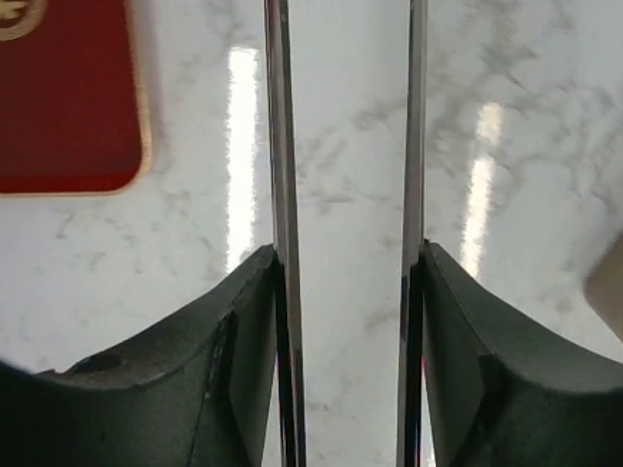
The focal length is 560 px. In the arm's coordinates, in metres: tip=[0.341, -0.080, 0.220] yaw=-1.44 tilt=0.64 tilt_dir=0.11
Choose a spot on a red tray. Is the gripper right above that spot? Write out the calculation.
Red tray: pixel (17, 93)
Going straight down, the gripper lands at: (346, 137)
Offset right in the picture ≈ -0.202 m
Offset up in the picture ≈ 0.031 m
Picture right, in the arm's axes = (cos(yaw), sin(yaw)) = (cos(-1.44), sin(-1.44)) = (0.130, -0.991)
Picture up, in the arm's axes = (-sin(yaw), cos(yaw)) = (0.991, 0.130)
Move = offset right × picture right + offset up × picture up = -0.202 × (0.130, -0.991) + 0.031 × (0.991, 0.130) = (0.004, 0.204) m
Target = tip + move = (0.341, -0.080) + (0.004, 0.204) = (0.345, 0.124) m
Length of the move = √(0.004² + 0.204²) = 0.204 m
Lined up (within 0.02 m)? 0.204 ≥ 0.02, so no
